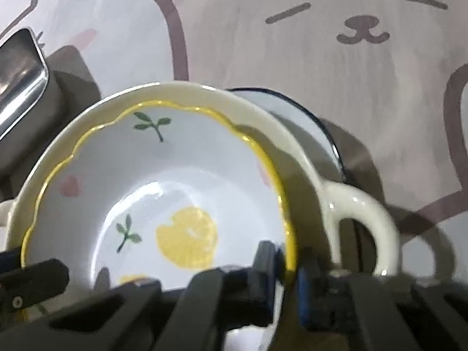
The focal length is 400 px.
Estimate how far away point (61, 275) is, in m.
0.169
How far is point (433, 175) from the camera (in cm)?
22.0
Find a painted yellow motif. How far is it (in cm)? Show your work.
Position in the image: (186, 243)
Endpoints: (186, 207), (186, 268)
Apparent size = 268 - 207 = 61 px
Actual size ≈ 2.9 cm
Distance = focal length * actual size / apparent size = 400 * 2.9 / 61 = 19.0 cm
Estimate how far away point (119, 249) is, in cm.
18.9
